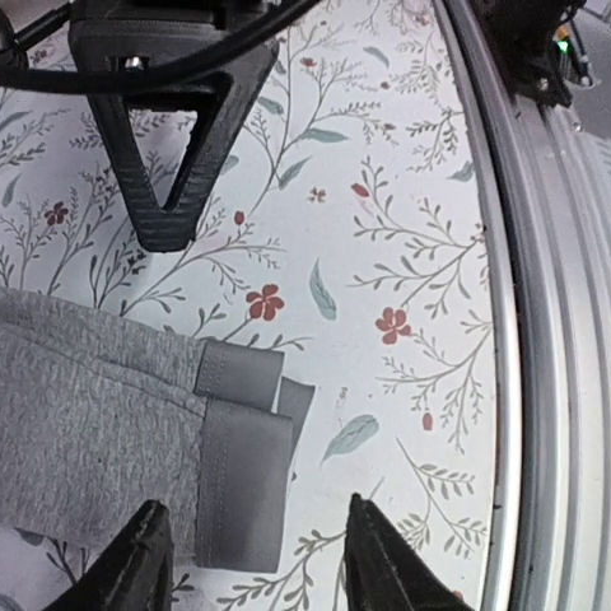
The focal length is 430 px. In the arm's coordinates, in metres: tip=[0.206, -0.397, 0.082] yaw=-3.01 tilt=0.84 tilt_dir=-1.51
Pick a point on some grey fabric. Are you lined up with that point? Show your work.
Grey fabric: pixel (248, 442)
Spot straight below the gripper: (247, 503)
Offset right in the image ≈ 0.000 m
Offset up in the image ≈ 0.022 m
Image right, in the arm's axes = (cos(yaw), sin(yaw)) = (cos(-3.01), sin(-3.01)) = (-0.991, -0.131)
Image up, in the arm's axes = (-sin(yaw), cos(yaw)) = (0.131, -0.991)
Move = offset right × image right + offset up × image up = 0.000 × (-0.991, -0.131) + 0.022 × (0.131, -0.991) = (0.003, -0.022) m
Target = tip + move = (0.206, -0.397) + (0.003, -0.022) = (0.209, -0.419) m
Length of the move = √(0.003² + (-0.022)²) = 0.022 m
Lined up (within 0.02 m)? 0.022 ≥ 0.02, so no
